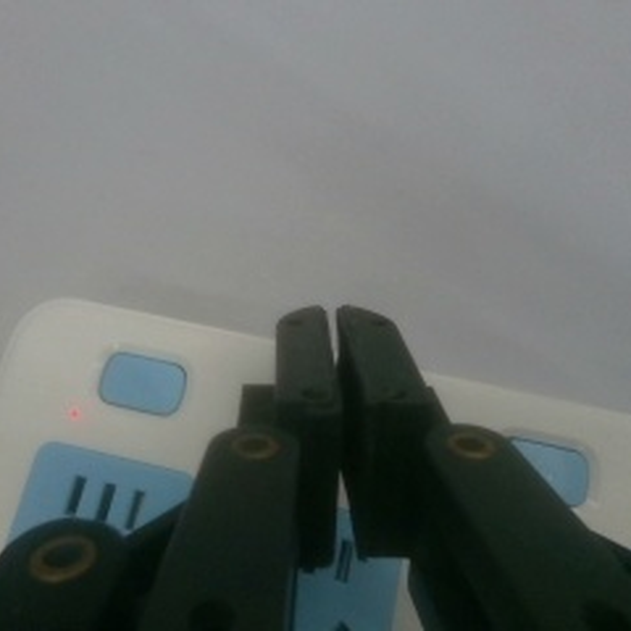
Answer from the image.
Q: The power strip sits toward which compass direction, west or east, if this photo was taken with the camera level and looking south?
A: east
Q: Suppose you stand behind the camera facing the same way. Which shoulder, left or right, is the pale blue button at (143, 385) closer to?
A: left
